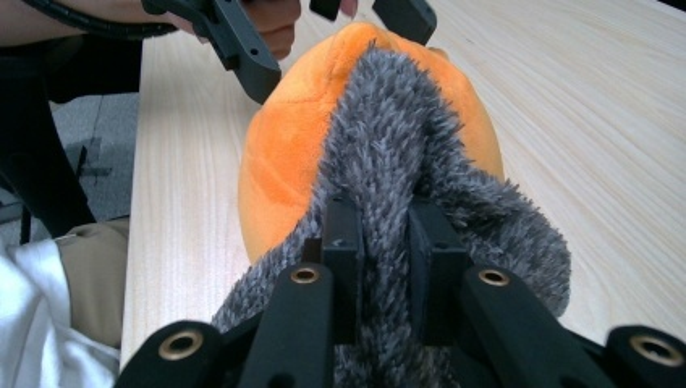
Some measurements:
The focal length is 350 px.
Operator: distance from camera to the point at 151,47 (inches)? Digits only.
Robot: 15.9
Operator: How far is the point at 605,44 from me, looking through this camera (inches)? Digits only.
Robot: 14.4
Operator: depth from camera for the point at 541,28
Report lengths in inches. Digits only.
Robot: 15.5
